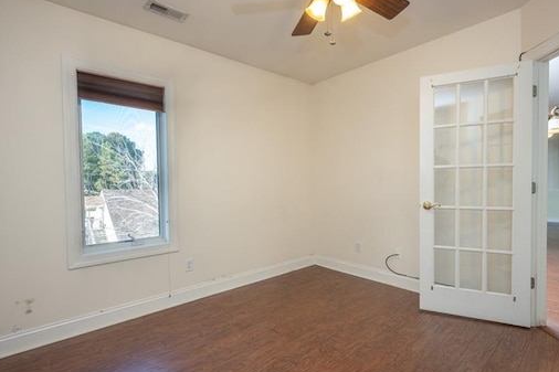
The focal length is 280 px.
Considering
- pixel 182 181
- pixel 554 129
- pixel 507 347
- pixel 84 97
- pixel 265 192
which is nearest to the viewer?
pixel 507 347

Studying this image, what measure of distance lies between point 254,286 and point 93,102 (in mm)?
2483

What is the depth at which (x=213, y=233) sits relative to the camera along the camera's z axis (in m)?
3.17

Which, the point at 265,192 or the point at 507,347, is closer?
the point at 507,347

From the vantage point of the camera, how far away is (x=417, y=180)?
304cm

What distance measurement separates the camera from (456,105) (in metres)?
2.56

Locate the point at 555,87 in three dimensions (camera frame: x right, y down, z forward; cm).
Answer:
(461, -164, 469)

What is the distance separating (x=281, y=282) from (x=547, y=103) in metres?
3.08

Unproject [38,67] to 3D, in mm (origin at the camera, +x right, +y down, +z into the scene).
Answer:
(-1851, -905, 2202)

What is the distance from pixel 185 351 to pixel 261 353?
56 cm

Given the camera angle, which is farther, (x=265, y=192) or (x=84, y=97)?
(x=265, y=192)

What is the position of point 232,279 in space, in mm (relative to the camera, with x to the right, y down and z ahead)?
(-543, 1092, 3275)

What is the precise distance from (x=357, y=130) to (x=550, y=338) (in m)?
2.64

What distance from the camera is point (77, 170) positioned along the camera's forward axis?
7.74 feet

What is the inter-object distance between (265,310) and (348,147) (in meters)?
2.26

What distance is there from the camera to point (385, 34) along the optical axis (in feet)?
9.09

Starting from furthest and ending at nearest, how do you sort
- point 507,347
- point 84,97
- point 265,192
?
point 265,192, point 84,97, point 507,347

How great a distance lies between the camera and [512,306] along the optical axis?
2.30 m

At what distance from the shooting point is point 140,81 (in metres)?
2.69

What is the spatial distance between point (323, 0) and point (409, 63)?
6.12 feet

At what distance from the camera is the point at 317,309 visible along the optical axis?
269 centimetres

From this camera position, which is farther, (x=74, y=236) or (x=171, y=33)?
(x=171, y=33)

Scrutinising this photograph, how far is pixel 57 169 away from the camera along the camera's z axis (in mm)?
2271
